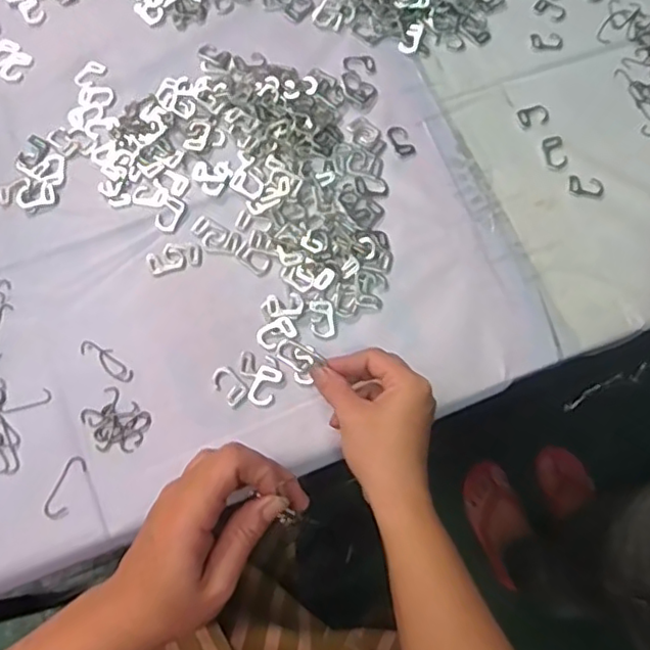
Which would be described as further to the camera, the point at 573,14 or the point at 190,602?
the point at 573,14

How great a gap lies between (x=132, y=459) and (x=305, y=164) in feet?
0.92

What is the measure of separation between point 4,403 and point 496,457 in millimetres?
1053

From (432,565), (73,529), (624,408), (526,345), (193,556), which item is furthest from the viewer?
(624,408)

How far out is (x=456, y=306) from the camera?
1.675 feet

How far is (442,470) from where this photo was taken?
134.5 centimetres

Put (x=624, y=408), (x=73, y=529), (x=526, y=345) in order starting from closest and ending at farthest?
1. (x=73, y=529)
2. (x=526, y=345)
3. (x=624, y=408)

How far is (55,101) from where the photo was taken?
0.57 m

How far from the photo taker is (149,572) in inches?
12.91

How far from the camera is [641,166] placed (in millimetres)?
552

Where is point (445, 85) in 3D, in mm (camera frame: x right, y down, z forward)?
(113, -225, 580)

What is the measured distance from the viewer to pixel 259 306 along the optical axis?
511 millimetres

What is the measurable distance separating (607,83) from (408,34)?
0.19 m

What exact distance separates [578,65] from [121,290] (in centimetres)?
47.1

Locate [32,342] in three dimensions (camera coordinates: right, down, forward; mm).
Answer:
(-234, 14, 499)

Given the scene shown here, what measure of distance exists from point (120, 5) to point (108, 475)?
45.2cm

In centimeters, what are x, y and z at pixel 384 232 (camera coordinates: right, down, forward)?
(5.1, -7.9, 53.0)

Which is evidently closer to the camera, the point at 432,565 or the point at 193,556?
the point at 193,556

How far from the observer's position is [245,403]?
48.4 centimetres

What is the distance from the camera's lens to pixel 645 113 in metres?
0.57

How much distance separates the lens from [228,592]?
0.33 meters

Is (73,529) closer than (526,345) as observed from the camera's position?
Yes

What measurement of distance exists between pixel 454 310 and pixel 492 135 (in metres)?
0.17
